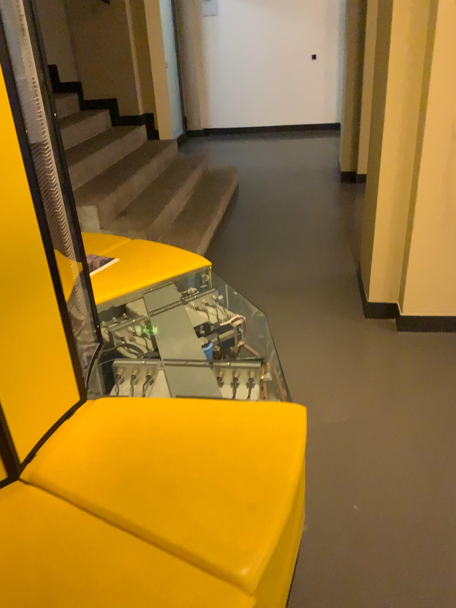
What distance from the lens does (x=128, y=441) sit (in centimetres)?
119

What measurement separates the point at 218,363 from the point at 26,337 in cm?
60

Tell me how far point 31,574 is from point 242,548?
38 cm

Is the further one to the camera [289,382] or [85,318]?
[289,382]

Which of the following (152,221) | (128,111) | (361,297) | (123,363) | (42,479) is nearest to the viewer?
(42,479)

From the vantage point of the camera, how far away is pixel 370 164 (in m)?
2.37

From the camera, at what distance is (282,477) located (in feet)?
3.54

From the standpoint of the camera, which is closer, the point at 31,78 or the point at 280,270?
the point at 31,78

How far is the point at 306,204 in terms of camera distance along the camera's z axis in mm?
4328

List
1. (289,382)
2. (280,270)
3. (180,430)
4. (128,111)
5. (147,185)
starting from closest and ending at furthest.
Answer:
(180,430) < (289,382) < (280,270) < (147,185) < (128,111)

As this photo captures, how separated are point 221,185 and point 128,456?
12.3ft

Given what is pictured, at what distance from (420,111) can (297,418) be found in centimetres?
146

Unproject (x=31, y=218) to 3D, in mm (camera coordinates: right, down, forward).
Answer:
(-429, -172, 1105)

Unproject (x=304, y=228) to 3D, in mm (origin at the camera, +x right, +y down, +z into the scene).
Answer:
(586, -528, 3848)

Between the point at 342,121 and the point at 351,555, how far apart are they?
4260 mm

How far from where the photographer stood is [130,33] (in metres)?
4.54

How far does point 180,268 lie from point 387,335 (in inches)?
42.8

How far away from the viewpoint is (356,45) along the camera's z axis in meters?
4.53

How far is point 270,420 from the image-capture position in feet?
4.03

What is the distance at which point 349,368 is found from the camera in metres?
2.25

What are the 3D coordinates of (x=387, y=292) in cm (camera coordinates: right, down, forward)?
(81, -3, 256)

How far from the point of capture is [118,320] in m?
1.86

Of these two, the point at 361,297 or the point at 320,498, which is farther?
the point at 361,297
